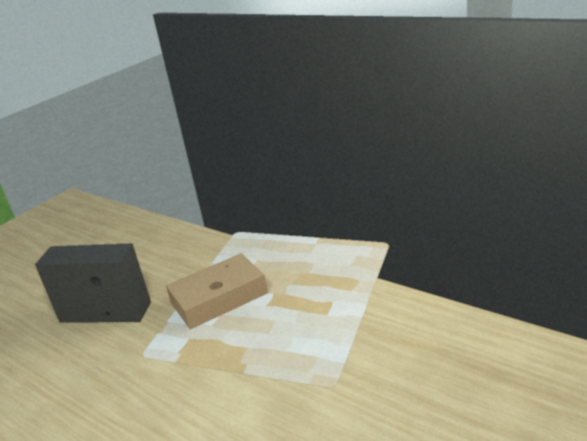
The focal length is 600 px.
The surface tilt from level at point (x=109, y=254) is 0 degrees.
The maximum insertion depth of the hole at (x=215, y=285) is 1 cm.
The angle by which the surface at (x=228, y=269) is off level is 1 degree.
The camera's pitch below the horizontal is 30 degrees.
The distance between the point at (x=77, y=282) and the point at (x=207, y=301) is 19 cm.
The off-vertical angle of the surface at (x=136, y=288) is 0 degrees.
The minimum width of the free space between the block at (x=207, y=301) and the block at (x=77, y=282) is 3 cm.
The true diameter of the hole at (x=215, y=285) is 2 cm.
